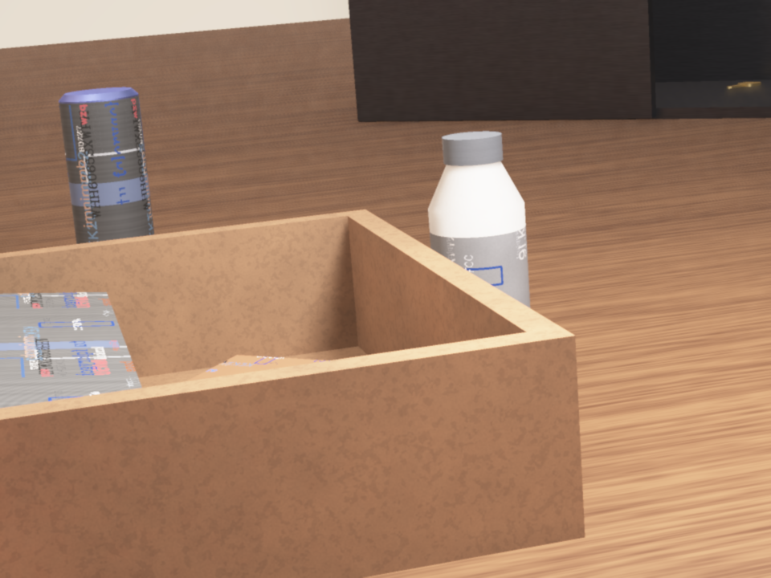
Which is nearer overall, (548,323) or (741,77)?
(548,323)

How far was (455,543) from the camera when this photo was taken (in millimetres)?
507

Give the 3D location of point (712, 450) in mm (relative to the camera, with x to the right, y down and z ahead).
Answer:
(134, 66, 597)

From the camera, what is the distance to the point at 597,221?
1.10 m

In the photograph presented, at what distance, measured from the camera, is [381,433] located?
1.615 feet

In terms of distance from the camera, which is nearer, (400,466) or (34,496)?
(34,496)

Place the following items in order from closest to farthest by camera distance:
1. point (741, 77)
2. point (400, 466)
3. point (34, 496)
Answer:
1. point (34, 496)
2. point (400, 466)
3. point (741, 77)

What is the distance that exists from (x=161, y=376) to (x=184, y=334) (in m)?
0.03

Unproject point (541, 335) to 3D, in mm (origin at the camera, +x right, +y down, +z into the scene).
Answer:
(54, 16, 506)

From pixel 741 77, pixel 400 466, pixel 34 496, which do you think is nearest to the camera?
pixel 34 496

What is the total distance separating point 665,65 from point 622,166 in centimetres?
65.0

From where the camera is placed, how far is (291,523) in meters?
0.49

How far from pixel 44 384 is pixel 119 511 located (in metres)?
0.09

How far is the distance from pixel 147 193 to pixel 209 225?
8.84 inches

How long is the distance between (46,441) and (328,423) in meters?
0.09

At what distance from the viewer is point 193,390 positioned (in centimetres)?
47.3

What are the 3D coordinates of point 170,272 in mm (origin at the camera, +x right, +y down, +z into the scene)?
(-111, -9, 754)

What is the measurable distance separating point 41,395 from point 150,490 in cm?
8.1

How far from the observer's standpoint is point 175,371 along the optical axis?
765mm

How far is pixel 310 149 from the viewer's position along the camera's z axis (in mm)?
1649

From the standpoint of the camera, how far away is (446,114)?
1.80 meters

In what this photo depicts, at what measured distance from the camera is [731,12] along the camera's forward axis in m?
1.89
